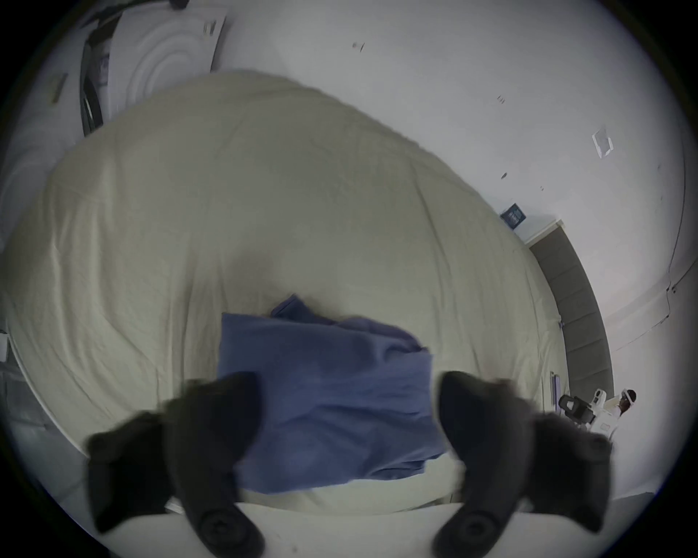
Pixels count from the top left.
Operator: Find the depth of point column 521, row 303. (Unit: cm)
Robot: Approx. 65.0 cm.
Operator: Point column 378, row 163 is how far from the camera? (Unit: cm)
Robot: Approx. 51.1 cm.
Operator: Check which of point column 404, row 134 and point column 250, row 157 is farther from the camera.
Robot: Point column 404, row 134.
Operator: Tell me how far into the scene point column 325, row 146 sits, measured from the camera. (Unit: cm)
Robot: Approx. 42.6 cm.
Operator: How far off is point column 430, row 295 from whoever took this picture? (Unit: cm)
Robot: Approx. 36.6 cm.
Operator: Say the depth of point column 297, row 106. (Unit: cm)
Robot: Approx. 47.9 cm.
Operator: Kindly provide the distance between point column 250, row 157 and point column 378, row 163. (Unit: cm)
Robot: Approx. 34.7 cm.
